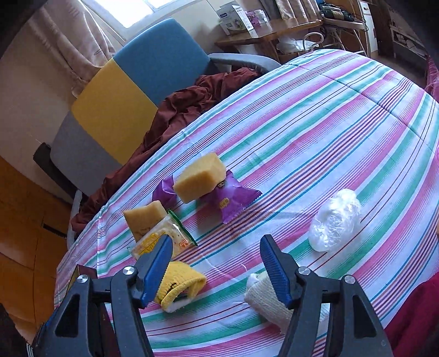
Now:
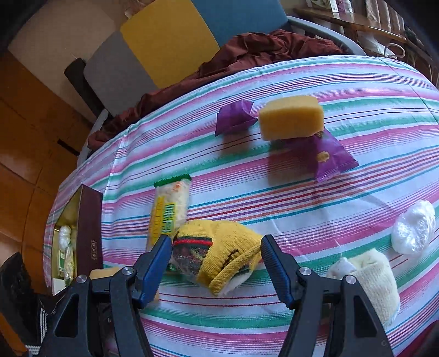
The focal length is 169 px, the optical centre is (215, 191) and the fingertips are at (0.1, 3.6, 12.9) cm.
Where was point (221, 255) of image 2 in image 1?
[167, 286]
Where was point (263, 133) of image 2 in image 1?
[182, 199]
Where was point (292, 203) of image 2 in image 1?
[217, 243]
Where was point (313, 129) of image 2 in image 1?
[212, 184]
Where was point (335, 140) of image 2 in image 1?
[236, 183]
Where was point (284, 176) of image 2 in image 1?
[206, 225]
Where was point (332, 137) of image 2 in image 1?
[234, 180]
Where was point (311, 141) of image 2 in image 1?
[215, 193]
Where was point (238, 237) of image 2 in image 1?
[178, 274]
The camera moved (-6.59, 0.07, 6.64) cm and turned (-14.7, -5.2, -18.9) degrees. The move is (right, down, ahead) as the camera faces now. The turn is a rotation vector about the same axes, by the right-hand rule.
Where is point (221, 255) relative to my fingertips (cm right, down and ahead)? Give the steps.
In image 1: (167, 286)
Lens distortion: too large to triangulate
Depth by eye ≈ 12.1 cm
Right of the camera ≈ 0.4 cm
Down from the camera ≈ 4.9 cm
From the fingertips = (right, down, depth) − fingertips = (0.4, 4.9, 12.1) − (0.1, 3.6, 12.9) = (0.3, 1.3, -0.8) cm
Between the fingers? yes
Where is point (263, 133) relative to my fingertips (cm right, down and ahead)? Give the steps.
In image 1: (182, 199)
Lens distortion: too large to triangulate
Depth by eye ≈ 15.9 cm
Right of the camera ≈ 4.8 cm
Down from the camera ≈ -5.9 cm
From the fingertips = (right, down, depth) − fingertips = (4.8, -5.9, 15.9) − (0.1, 3.6, 12.9) = (4.7, -9.5, 3.0) cm
Between the fingers? no
